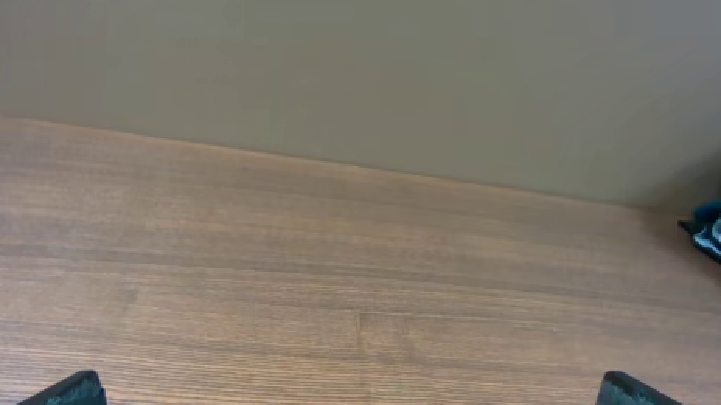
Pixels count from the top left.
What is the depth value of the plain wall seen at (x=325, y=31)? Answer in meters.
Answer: 0.546 m
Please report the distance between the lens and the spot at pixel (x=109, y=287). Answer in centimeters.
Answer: 34.6 cm
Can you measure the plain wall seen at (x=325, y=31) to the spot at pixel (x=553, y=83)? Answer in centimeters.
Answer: 27.4 cm
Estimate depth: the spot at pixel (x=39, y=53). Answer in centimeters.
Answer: 53.1 cm
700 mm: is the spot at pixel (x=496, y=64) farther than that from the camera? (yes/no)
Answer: no
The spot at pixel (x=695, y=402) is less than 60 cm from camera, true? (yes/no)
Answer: yes
